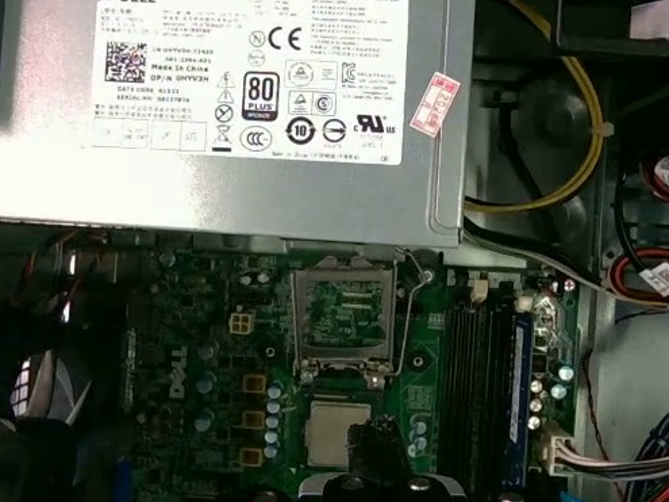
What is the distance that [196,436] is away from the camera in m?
0.28

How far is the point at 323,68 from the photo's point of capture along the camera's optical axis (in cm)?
13.1

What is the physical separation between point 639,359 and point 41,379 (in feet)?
0.93

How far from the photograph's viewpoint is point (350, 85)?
0.13 m

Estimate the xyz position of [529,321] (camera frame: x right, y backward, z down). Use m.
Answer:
(0.090, -0.247, 0.033)

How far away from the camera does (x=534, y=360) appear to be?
0.27 meters

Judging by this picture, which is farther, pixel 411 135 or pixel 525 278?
pixel 525 278

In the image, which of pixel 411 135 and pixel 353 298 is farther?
pixel 353 298

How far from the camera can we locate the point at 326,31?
13.1 centimetres

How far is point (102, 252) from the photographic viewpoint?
0.25 meters

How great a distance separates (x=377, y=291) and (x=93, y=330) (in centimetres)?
13.2

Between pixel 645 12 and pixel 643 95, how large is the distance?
140mm

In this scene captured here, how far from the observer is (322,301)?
10.81 inches

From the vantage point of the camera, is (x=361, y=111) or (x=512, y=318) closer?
(x=361, y=111)

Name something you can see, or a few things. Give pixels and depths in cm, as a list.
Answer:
- power supply [225, 81]: 13.2 cm

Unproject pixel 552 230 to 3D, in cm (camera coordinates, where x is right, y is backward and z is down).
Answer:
(11.4, -27.8, -1.1)

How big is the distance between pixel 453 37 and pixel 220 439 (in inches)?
8.89

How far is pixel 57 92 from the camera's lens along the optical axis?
0.13m
